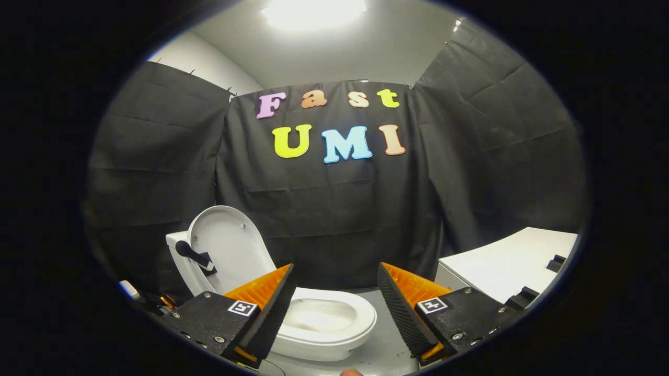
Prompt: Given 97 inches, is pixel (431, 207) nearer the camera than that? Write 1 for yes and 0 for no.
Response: 1

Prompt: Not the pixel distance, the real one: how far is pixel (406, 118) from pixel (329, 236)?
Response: 51.3 inches

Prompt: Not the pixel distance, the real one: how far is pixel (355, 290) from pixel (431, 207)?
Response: 35.1 inches

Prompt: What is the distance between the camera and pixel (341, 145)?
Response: 49.0 inches

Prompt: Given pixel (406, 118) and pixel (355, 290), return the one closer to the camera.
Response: Pixel (355, 290)

